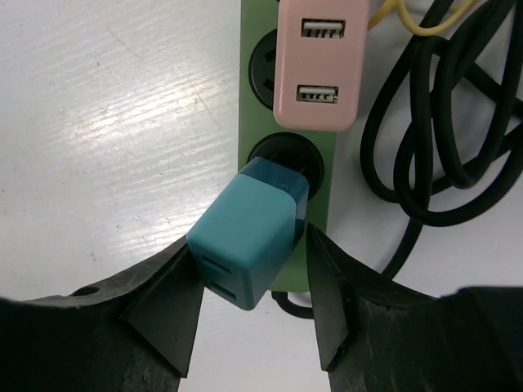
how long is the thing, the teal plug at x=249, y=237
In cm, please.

5.5 centimetres

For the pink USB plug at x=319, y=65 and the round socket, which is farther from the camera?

the round socket

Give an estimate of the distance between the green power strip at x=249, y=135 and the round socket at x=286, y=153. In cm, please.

1.9 centimetres

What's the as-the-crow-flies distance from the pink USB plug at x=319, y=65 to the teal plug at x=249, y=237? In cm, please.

5.8 centimetres

